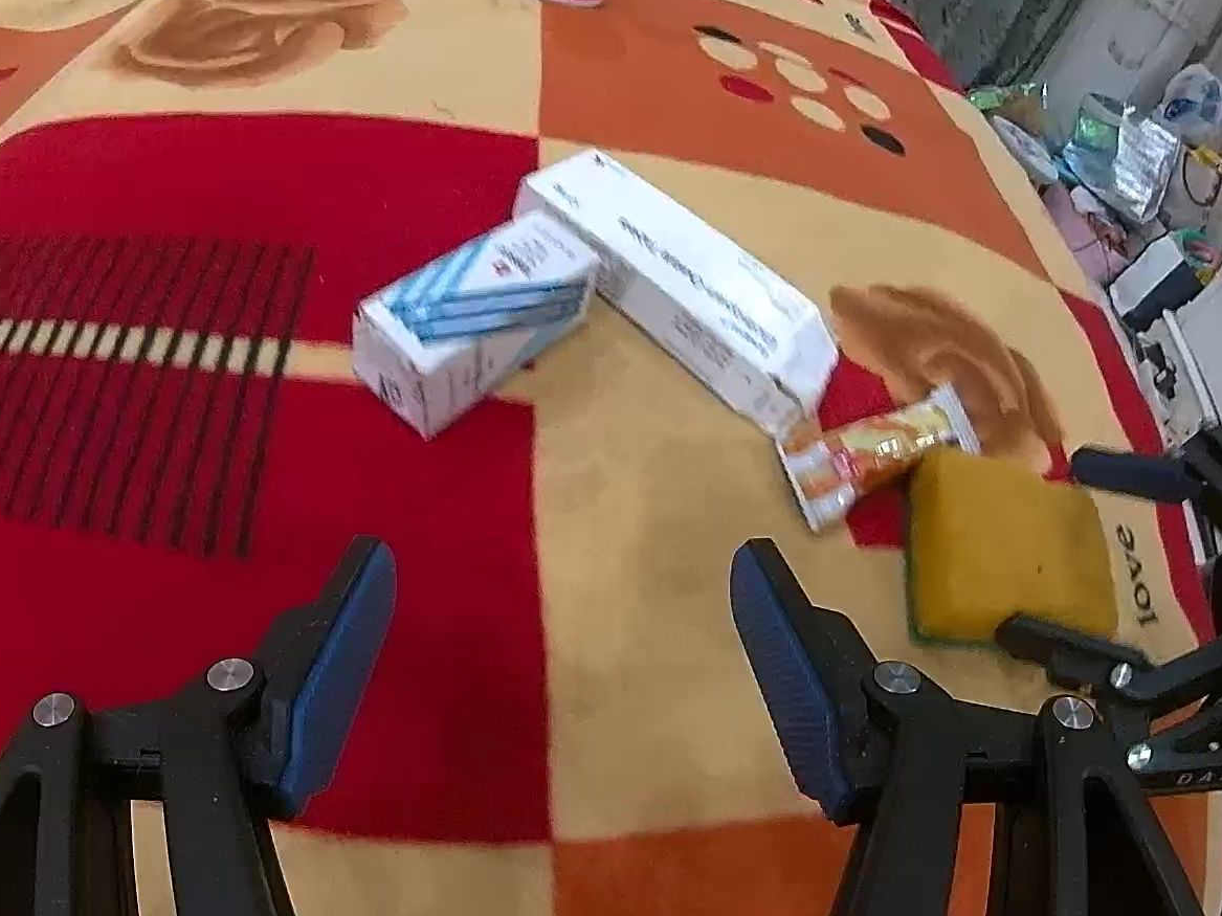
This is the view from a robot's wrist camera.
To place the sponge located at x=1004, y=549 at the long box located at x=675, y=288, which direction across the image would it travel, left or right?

left

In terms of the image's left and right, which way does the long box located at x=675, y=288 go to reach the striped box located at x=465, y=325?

left

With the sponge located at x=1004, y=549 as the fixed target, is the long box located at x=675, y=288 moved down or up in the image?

down

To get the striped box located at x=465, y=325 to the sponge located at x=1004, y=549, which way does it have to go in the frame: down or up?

down

